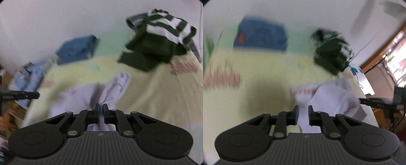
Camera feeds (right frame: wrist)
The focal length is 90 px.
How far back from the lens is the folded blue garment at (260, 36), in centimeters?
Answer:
Depth: 28.0 cm.
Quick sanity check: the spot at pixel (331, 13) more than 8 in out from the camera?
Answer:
Yes.
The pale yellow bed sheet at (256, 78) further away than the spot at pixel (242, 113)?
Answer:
Yes.
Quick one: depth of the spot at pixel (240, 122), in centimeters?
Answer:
That's 16.0 cm.
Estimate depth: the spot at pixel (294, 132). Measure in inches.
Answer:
Approximately 8.6 in.
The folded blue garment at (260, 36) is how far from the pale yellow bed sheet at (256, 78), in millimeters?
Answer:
Roughly 161 mm in a straight line.
